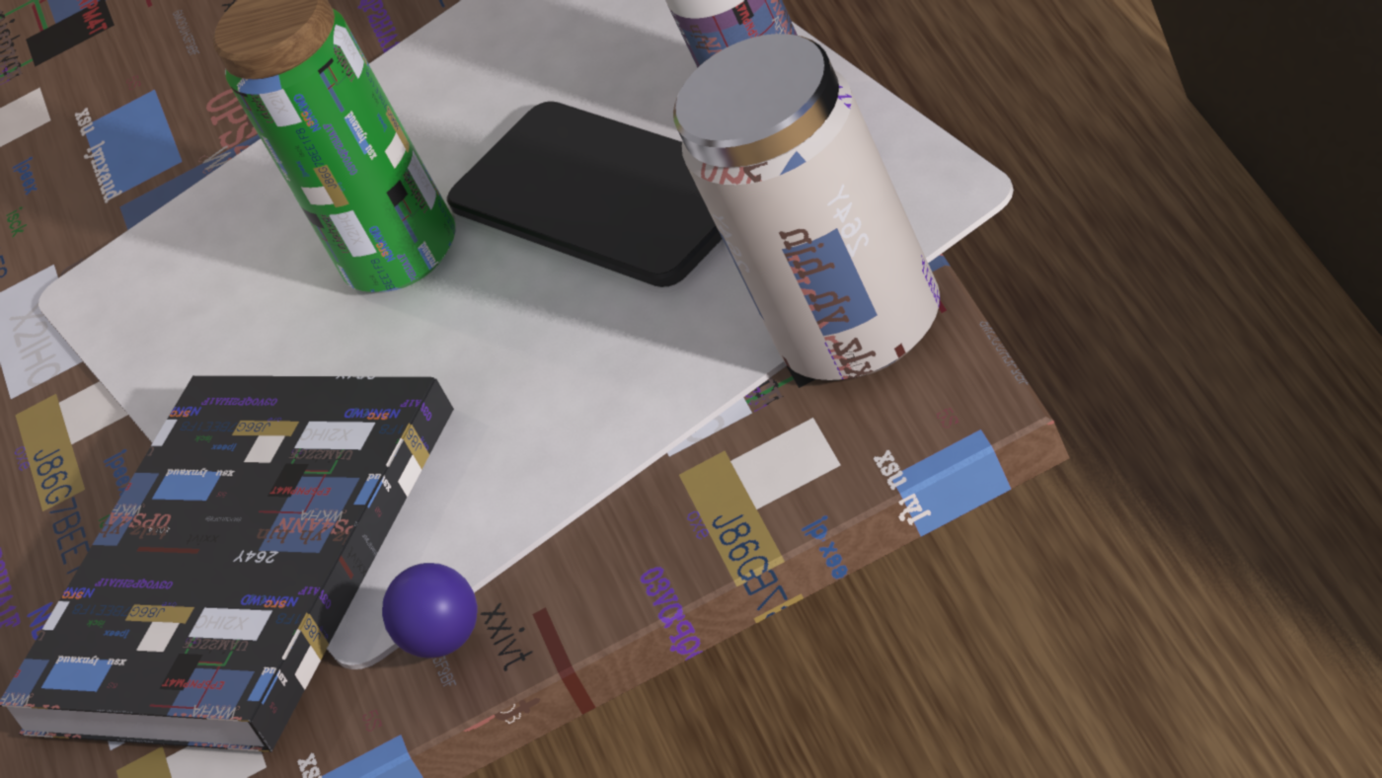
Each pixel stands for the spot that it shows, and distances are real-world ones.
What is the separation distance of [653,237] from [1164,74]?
1201mm

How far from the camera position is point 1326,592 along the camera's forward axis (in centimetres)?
240.5

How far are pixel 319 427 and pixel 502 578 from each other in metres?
0.134

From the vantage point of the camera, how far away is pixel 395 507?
164.8 cm

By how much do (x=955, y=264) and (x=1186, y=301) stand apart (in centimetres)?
19.9

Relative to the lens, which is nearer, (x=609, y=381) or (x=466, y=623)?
(x=466, y=623)

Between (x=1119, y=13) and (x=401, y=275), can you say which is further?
(x=1119, y=13)

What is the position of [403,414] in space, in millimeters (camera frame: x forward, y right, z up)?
(1664, -128, -11)

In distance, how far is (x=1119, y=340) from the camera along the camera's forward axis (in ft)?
8.681

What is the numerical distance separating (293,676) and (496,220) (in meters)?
0.282

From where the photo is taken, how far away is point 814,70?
60.14 inches

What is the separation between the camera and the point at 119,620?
163.5cm

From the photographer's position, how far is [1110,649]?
2439 millimetres

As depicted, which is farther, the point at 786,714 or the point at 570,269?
the point at 786,714

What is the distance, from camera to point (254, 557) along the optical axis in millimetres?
1632

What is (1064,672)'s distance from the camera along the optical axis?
2.439m

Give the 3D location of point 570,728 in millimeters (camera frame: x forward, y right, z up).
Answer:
(2571, -83, -233)

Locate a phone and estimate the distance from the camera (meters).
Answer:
[592,194], 1.750 meters
